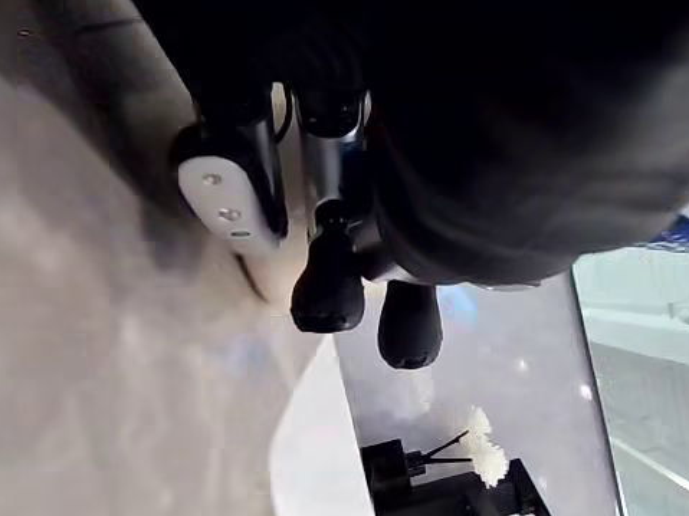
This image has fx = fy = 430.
Query: Determine the distance from the surface at (x=328, y=173) to the surface at (x=491, y=168). Give it in meters.
Result: 0.067
Query: closer one? the surface at (x=95, y=375) / the surface at (x=491, y=168)
Result: surface at (x=491, y=168)
Query: Tell me if the surface at (x=174, y=273) is farther away than the surface at (x=213, y=265). True or false?
Result: false
Query: How far into the scene is the surface at (x=328, y=173), counting from the camera, in meters?
Result: 0.122
Query: Camera-to-surface at (x=167, y=144) range, in meters?
Result: 0.128
